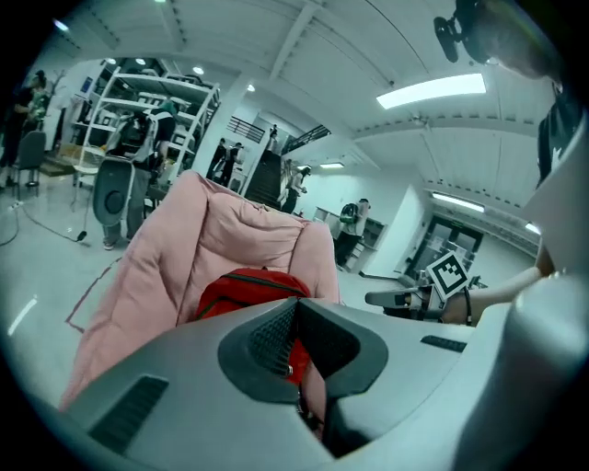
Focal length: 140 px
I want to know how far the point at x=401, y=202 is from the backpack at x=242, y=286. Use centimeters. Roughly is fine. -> ~351 centimeters
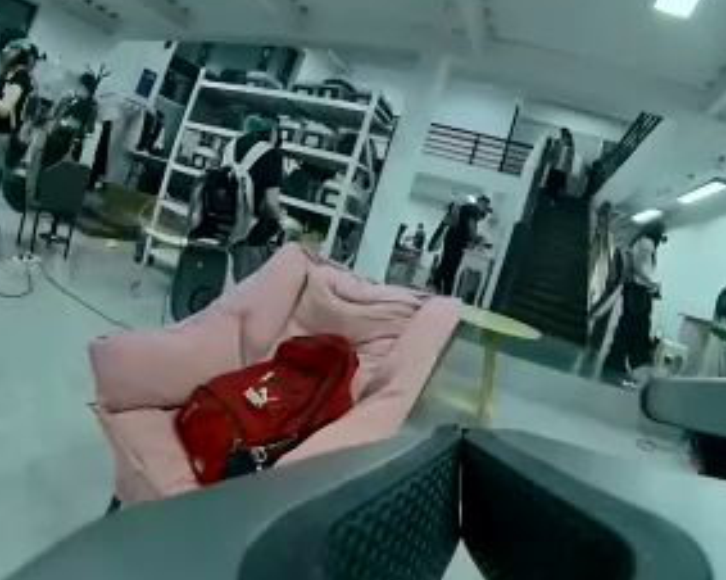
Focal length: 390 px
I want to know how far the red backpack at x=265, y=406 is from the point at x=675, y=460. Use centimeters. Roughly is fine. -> ~301 centimeters
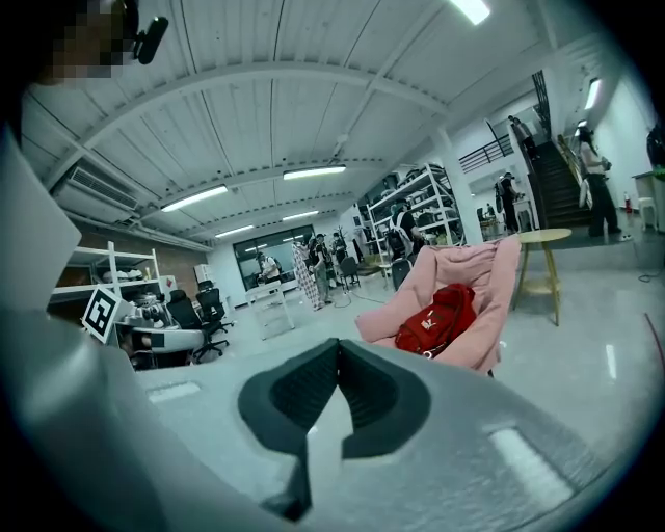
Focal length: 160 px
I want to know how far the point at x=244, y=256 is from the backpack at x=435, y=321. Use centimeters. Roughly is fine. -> ~540 centimeters
